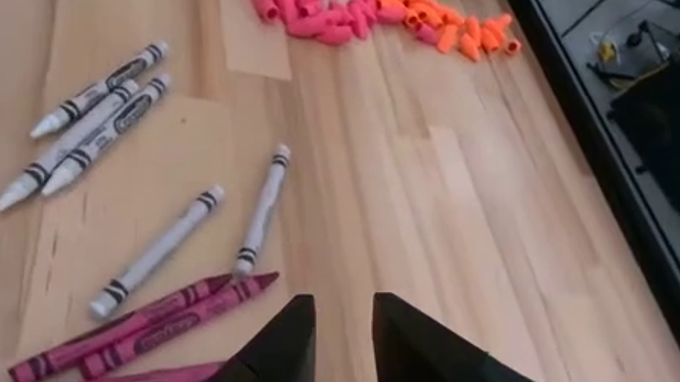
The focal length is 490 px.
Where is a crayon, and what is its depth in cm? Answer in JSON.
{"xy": [120, 352], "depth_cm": 18.6}
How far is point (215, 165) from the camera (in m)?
0.252
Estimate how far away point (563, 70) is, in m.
0.415
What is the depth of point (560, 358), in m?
0.281
